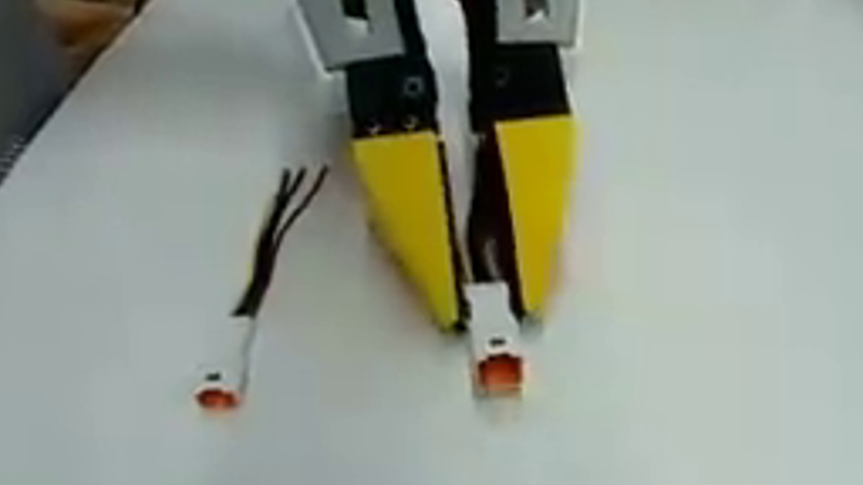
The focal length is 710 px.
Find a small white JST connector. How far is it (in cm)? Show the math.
Location: (493, 335)
Opposite edges: (492, 283), (499, 394)
Apparent size = √((499 − 492)² + (394 − 283)²) = 111 px
True size ≈ 2.6 cm
Distance = focal length × true size / apparent size = 710 × 2.6 / 111 = 16.6 cm
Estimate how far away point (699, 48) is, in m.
0.318
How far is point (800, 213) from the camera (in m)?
0.217
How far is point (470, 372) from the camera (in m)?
0.165
